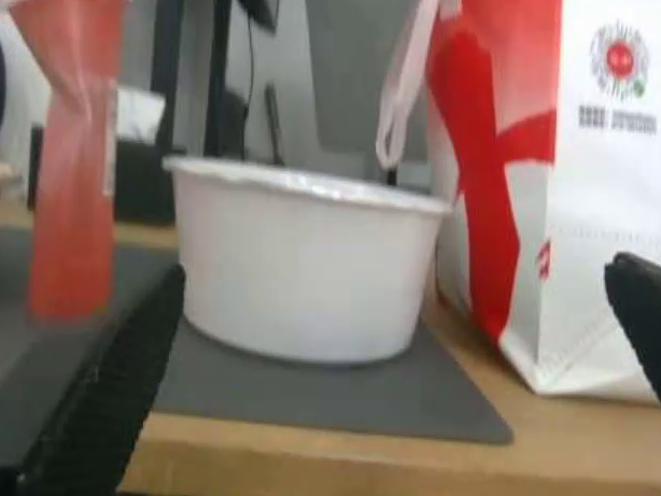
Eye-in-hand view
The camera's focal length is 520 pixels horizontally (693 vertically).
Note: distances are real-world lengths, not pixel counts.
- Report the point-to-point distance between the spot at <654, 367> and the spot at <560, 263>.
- 29.0cm.
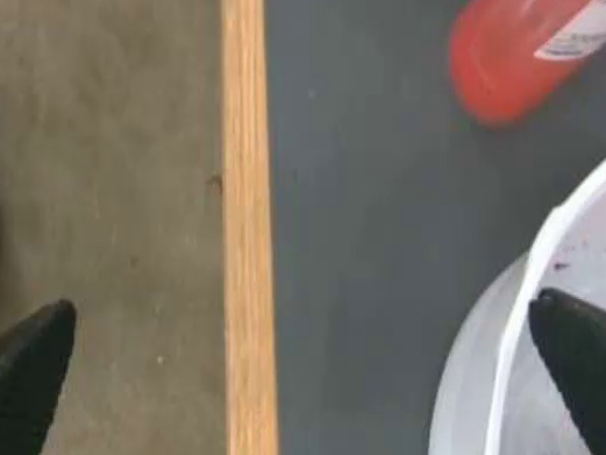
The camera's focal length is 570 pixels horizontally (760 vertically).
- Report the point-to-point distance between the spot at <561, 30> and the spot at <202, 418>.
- 90.0cm.
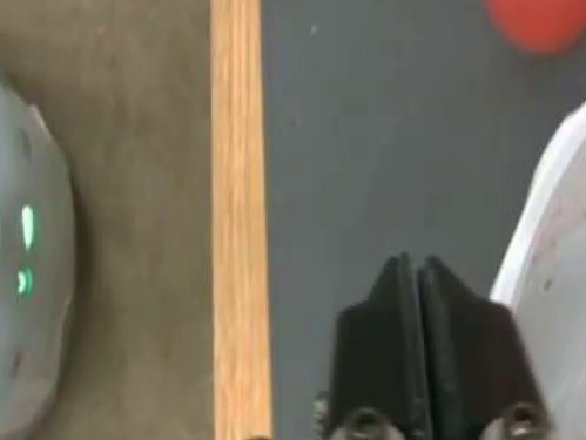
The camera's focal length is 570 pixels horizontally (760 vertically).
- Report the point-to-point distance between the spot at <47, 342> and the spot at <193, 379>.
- 23.7cm.
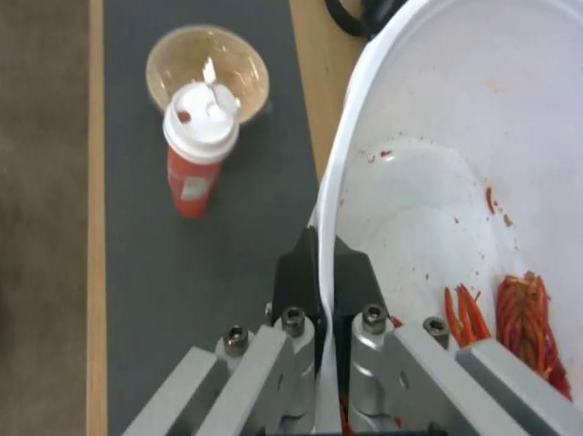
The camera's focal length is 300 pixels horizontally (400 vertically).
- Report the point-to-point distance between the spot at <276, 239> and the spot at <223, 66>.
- 26.9cm.
